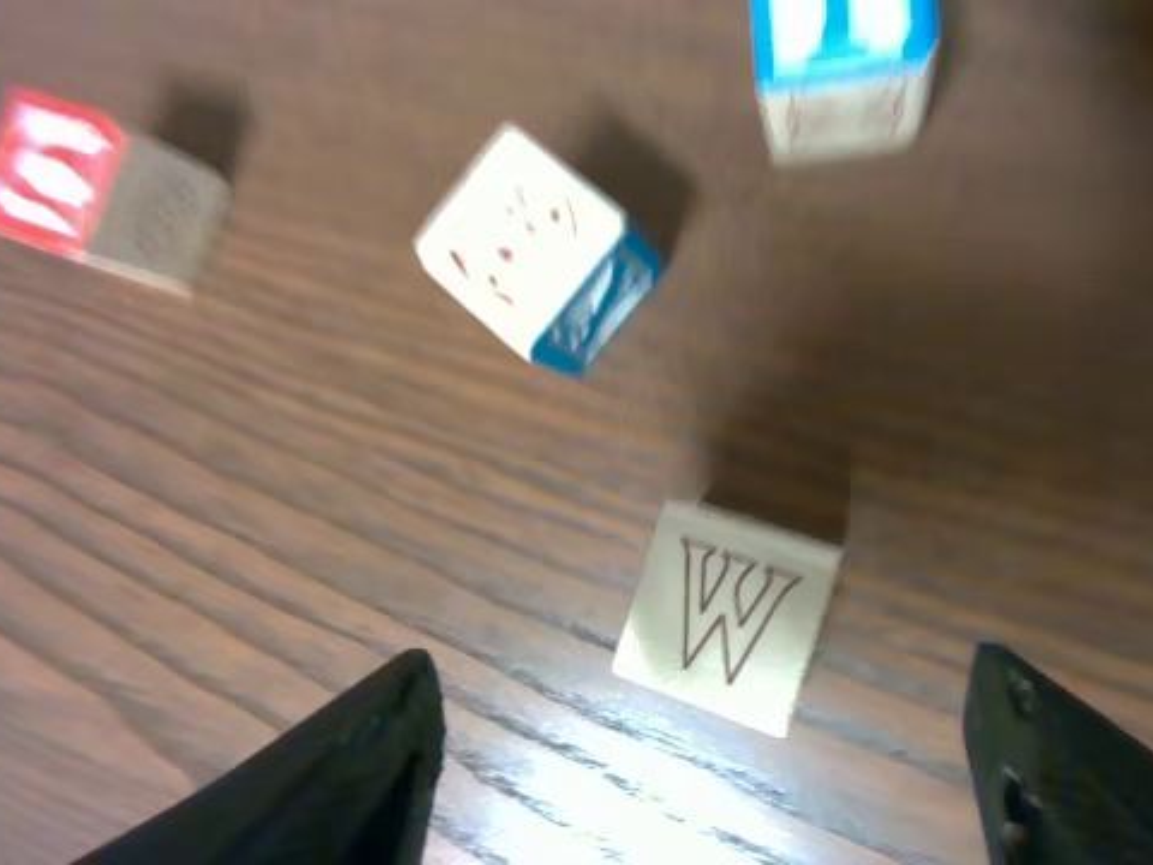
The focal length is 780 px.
Q1. If I'm looking into the lens and want the white block seen at (534, 251) moved next to the small cream wooden block seen at (731, 601), do I move it to my right or left?
A1. Left

Q2. Suppose the white block seen at (534, 251) got nudged directly away from the small cream wooden block seen at (731, 601). Would it move to the right or left in the image?
A2. Left

